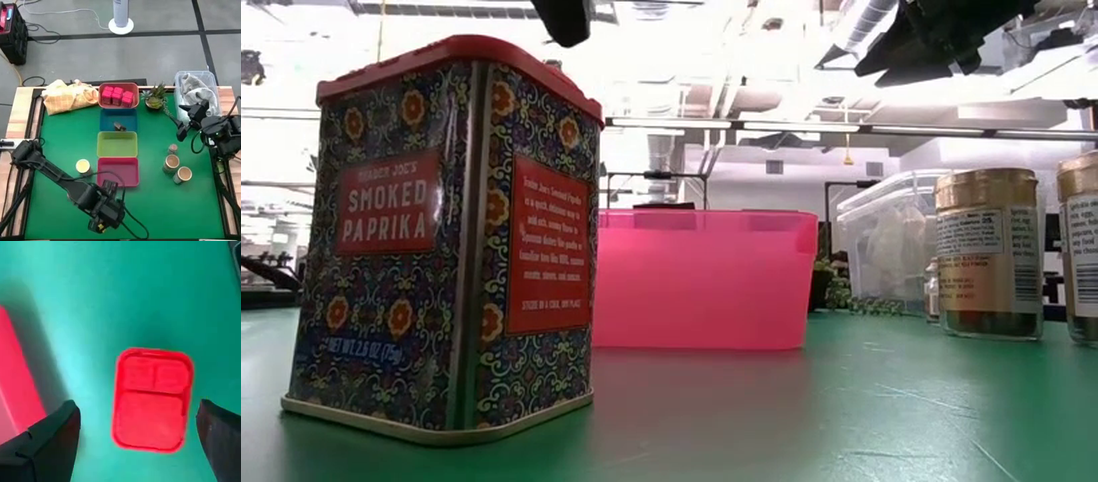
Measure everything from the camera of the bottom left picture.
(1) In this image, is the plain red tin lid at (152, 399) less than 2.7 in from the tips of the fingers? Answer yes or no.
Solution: Yes.
